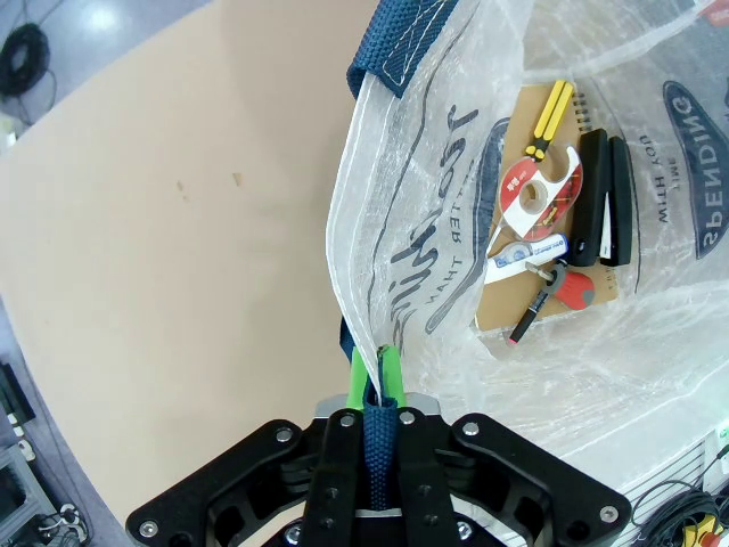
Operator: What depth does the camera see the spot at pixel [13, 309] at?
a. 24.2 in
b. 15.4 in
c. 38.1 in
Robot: b. 15.4 in
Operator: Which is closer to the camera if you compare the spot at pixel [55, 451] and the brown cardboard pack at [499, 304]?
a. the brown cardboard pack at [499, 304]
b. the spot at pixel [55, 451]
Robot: a. the brown cardboard pack at [499, 304]
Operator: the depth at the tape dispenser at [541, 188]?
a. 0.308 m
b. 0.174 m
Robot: a. 0.308 m
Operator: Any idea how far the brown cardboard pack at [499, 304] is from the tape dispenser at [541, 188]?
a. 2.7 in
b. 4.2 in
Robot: b. 4.2 in
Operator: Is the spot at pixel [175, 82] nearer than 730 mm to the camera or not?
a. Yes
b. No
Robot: a. Yes
